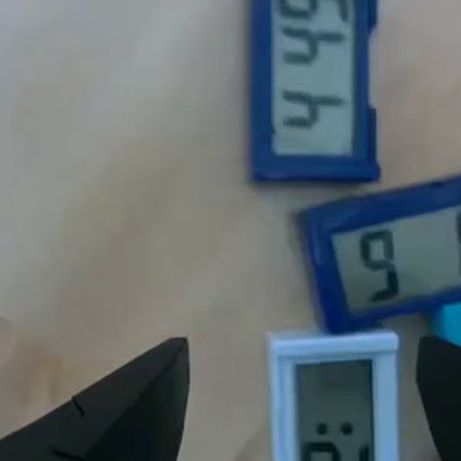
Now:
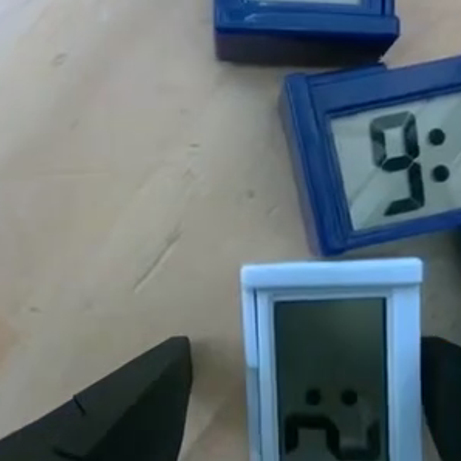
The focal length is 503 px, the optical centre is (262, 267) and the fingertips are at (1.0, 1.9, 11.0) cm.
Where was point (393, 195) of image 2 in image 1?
[376, 287]
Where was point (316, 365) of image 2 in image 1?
[323, 407]
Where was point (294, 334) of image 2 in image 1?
[309, 387]
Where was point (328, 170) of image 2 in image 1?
[331, 271]
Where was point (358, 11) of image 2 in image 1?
[350, 160]
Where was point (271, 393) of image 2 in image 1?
[292, 427]
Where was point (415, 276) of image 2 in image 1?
[393, 346]
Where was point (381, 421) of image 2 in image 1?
[369, 445]
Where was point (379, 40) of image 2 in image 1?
[365, 179]
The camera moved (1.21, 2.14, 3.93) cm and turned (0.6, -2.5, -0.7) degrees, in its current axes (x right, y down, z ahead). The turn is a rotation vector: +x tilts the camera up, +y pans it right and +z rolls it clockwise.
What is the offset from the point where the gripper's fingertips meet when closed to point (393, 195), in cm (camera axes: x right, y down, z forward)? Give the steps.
In image 1: (376, 287)
Lens distortion: small
Corrected for the turn = (376, 287) rotated by (-0.6, 2.5, 0.7) degrees = (399, 294)
Shift in y = 294 - 195 = 99 px
Pixels from centre = 294 - 267 = 27 px
Depth = (focal length · move down - pixels from centre · move ahead) / shift = (503 · 2.14 - 27 · 3.93) / 99 = (1076.42 - 106.11) / 99 = 970.31 / 99 = 9.8 cm
Right of the camera = (x - centre x) · depth / focal length = (393 - 262) · 9.8 / 503 = 2.6 cm
Down from the camera = (y - centre y) · depth / focal length = (195 - 267) · 9.8 / 503 = -1.4 cm
From the fingertips = (right, down, depth) - fingertips = (2.6, -1.4, 9.8) - (1.0, 1.9, 11.0) = (1.6, -3.3, -1.2) cm
Between the fingers? no
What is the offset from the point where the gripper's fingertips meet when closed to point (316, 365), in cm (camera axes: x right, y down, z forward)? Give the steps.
In image 1: (323, 407)
Lens distortion: small
Corrected for the turn = (323, 407) rotated by (-0.6, 2.5, 0.7) degrees = (344, 414)
Shift in y = 414 - 365 = 49 px
Pixels from centre = 414 - 267 = 147 px
Depth = (focal length · move down - pixels from centre · move ahead) / shift = (503 · 2.14 - 147 · 3.93) / 49 = (1076.42 - 577.71) / 49 = 498.71 / 49 = 10.2 cm
Right of the camera = (x - centre x) · depth / focal length = (316 - 262) · 10.2 / 503 = 1.1 cm
Down from the camera = (y - centre y) · depth / focal length = (365 - 267) · 10.2 / 503 = 2.0 cm
From the fingertips = (right, down, depth) - fingertips = (1.1, 2.0, 10.2) - (1.0, 1.9, 11.0) = (0.1, 0.1, -0.8) cm
Between the fingers? yes
